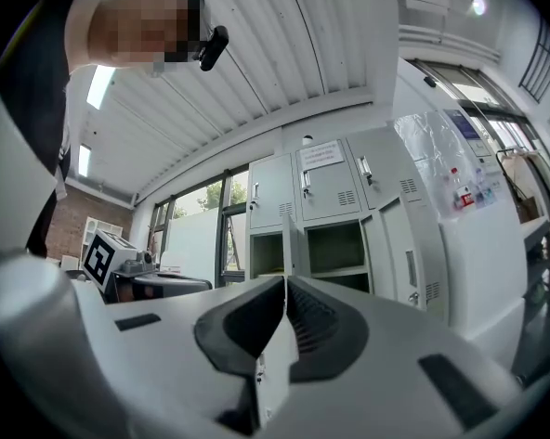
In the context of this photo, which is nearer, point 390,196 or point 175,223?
point 390,196

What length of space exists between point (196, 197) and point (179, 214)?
2.041ft

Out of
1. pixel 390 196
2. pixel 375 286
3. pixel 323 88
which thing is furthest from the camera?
pixel 323 88

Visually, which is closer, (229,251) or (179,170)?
(229,251)

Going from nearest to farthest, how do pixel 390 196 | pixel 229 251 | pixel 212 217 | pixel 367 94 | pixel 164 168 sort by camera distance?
pixel 390 196 → pixel 367 94 → pixel 229 251 → pixel 212 217 → pixel 164 168

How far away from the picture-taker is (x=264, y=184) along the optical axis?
0.787 m

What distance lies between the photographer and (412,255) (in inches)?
10.32

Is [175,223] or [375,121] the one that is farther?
[175,223]

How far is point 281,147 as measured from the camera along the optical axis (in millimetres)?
1394

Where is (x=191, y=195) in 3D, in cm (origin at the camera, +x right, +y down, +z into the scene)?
(-172.4, -47.7, 266.9)

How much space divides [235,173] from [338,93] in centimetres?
180.3

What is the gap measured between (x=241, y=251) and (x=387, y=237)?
1.704 metres

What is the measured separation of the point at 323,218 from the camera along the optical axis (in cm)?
59.4

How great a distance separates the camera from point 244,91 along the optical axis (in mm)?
1219

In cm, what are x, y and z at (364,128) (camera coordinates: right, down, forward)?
(87.1, -88.4, 105.6)

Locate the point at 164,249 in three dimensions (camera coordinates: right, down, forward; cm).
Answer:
(-235.2, 66.3, 259.9)

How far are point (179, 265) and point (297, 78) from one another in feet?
7.786

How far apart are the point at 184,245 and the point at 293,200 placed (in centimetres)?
244.3

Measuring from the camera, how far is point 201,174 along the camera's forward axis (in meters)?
2.270

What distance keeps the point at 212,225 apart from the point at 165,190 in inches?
74.04

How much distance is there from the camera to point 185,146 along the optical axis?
1953mm

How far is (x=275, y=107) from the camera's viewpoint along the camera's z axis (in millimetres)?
1427

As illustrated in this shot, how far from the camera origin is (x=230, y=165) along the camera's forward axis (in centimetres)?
208.7
